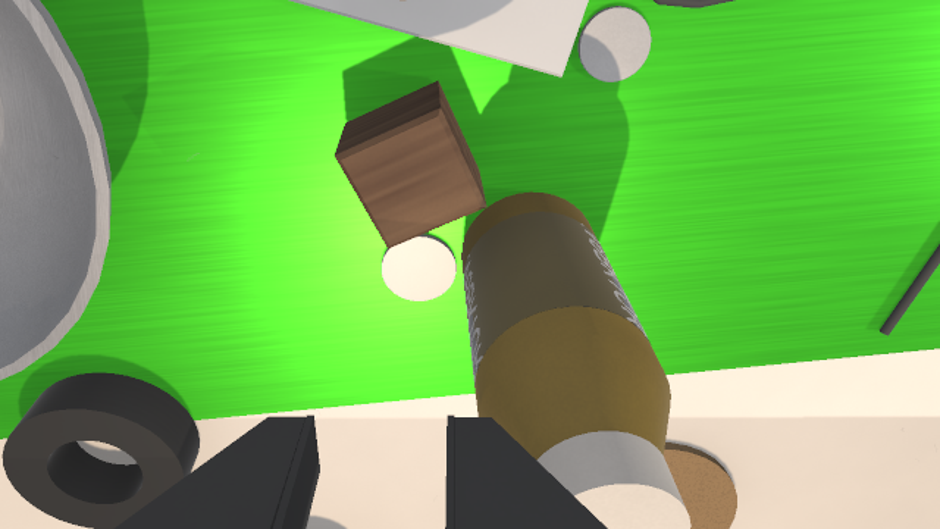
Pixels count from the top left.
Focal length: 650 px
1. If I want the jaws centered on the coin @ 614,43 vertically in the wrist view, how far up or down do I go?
up 1.5 inches
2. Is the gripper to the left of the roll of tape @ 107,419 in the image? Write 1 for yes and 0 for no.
0
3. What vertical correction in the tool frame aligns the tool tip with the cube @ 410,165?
up 0.5 inches
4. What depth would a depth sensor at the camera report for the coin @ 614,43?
7.2 inches
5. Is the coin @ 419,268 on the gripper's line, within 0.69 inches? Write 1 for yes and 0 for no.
0
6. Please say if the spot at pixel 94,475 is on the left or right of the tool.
left
